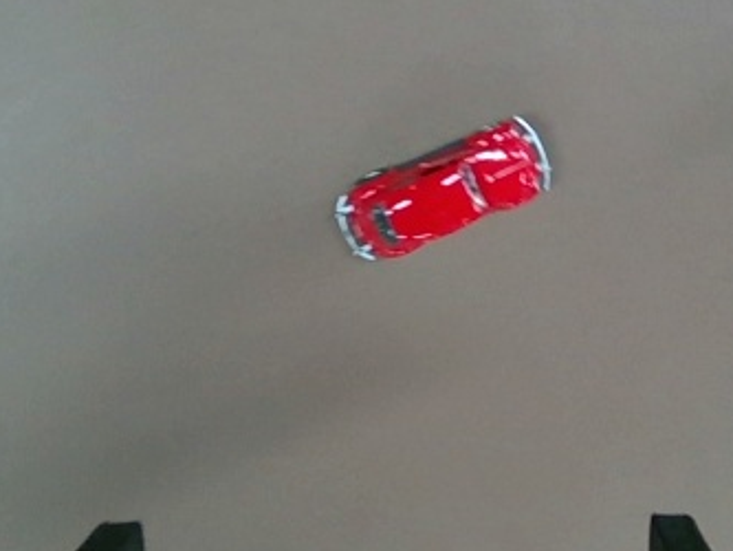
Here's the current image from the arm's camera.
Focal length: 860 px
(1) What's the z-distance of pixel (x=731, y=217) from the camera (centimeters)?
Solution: Approximately 47.3 centimeters
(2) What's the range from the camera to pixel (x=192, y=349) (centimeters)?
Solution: Approximately 51.2 centimeters
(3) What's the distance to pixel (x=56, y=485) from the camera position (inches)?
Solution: Approximately 21.4 inches
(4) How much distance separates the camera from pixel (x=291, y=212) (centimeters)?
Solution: Approximately 48.4 centimeters
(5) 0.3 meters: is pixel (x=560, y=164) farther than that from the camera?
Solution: Yes
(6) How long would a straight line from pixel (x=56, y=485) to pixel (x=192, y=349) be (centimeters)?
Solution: Approximately 12.4 centimeters
